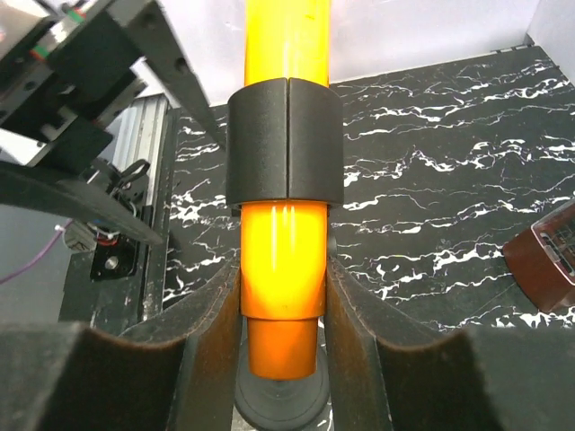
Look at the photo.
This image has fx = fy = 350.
does the surface at <516, 302> sit further than 0.97 m away from the lens
Reply YES or NO.
Answer:
NO
What's the length of the vector from the surface at <311, 19> to the surface at <516, 302> in metres?
Answer:
0.439 m
For this image, determine the depth of the surface at <307, 31>. In metres, please.
Answer:
0.126 m
Please tell me the depth of the surface at <428, 37> as seen from the camera. In metres, please.
Answer:
0.684 m
What depth would a depth sensor at the camera report for the surface at <424, 80> in metres?
Answer:
0.655 m
Please report how much more distance separates the camera from the surface at <138, 148> than from the surface at <372, 287>. In metres, please.
Answer:
0.212 m
Between the surface at <138, 148> and the surface at <424, 80>, what's the distance in metres?
Answer:
0.556 m
